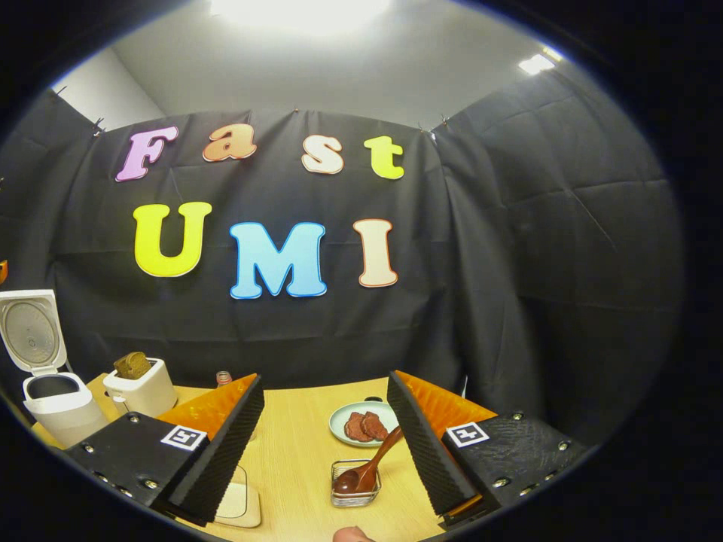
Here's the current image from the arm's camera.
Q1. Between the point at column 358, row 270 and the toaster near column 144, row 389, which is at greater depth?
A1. The point at column 358, row 270, I'd say.

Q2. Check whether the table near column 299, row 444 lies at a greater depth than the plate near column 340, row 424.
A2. nope

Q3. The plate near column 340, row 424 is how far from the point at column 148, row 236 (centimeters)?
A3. About 95 cm.

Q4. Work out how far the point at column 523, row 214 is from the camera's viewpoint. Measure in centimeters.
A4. Approximately 74 cm.

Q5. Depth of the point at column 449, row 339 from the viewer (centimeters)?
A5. I'd estimate 91 cm.

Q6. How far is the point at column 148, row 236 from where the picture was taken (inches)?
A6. Depth: 25 in.

